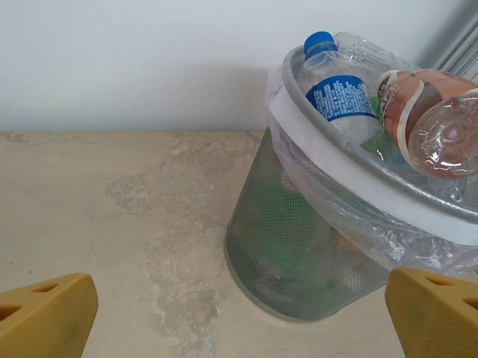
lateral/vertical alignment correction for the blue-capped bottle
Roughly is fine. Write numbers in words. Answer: seventy-eight millimetres to the right; thirty-eight millimetres up
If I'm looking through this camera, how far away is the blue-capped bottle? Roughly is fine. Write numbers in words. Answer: two hundred forty-five millimetres
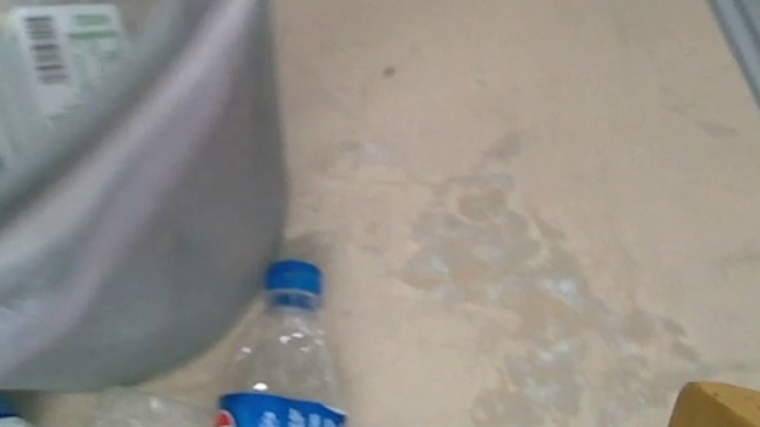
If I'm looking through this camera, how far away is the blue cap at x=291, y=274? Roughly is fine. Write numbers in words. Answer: three hundred sixty-five millimetres
